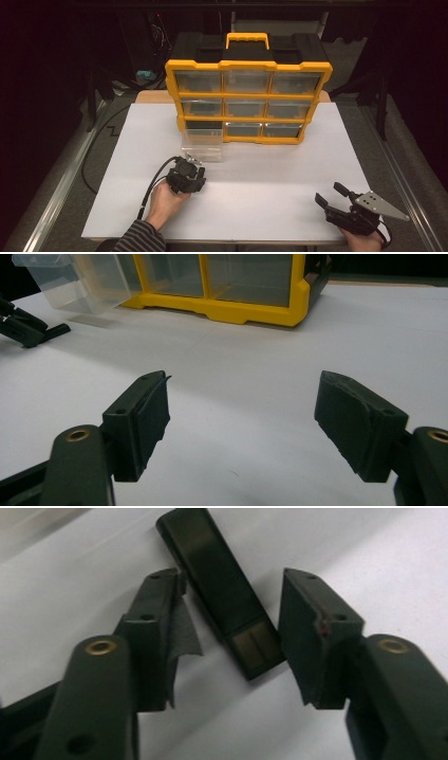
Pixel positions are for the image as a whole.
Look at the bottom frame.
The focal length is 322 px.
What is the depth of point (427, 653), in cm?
10.8
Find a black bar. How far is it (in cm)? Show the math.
Pixel: (221, 587)
Endpoints: (176, 508), (268, 670)
Span in pixels = √((268 − 176)² + (670 − 508)²) = 186 px
Physical span ≈ 6.1 cm
Depth = focal length × physical span ÷ span in pixels = 322 × 6.1 ÷ 186 = 10.6 cm
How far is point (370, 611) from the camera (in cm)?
11.0
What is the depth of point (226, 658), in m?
0.11
